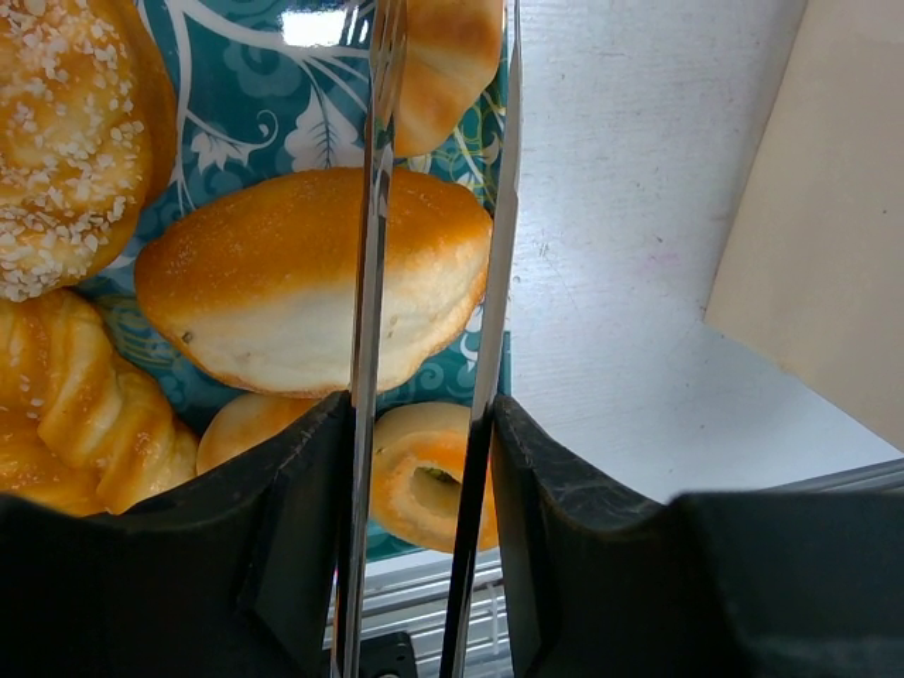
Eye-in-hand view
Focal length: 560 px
Question: A helper must lay a rope straight from the camera to one object. Which requires the shortest rope, the braided loaf seen at (71, 410) or the round pastry seen at (64, 127)?
Answer: The round pastry

Question: With only the camera's flash lighting them and equally reflective surfaces, which should I tell someone will look dimmer, the braided loaf seen at (71, 410) or the round pastry seen at (64, 127)?
Answer: The braided loaf

Question: In a y-up frame laid over the photo, is the y component of the offset vector from the oval roll seen at (304, 276) toward the braided loaf seen at (71, 410) positive or negative?
Answer: Negative

Question: After rotating the image 180 degrees, does the oval roll seen at (304, 276) appear to the left of the croissant seen at (445, 64)?
Answer: No

Question: Suppose the robot is aiming for the braided loaf seen at (71, 410) but is positioned above the croissant seen at (445, 64) by mistake. To fix this, should it move right or left?
Answer: Left

